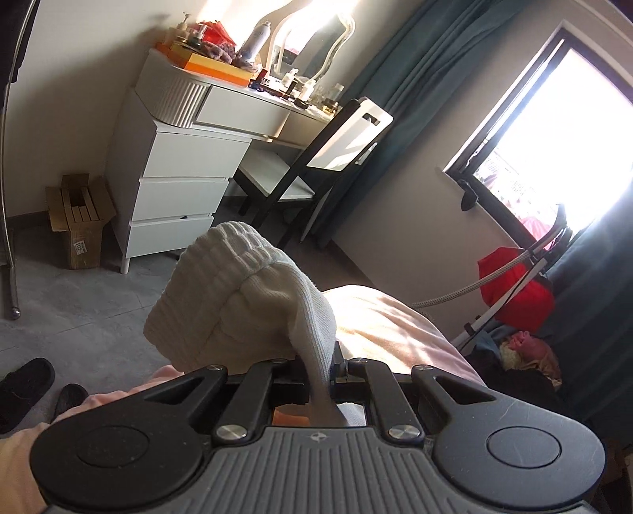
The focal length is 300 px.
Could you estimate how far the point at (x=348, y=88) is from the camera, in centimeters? 147.9 cm.
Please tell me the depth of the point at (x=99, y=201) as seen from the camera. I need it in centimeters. 83.7 cm.
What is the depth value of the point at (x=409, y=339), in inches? 19.7 in.
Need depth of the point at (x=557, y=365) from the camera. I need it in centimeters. 110.1 cm.
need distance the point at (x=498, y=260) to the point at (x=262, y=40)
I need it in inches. 48.7 in.
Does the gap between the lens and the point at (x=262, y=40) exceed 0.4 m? Yes.
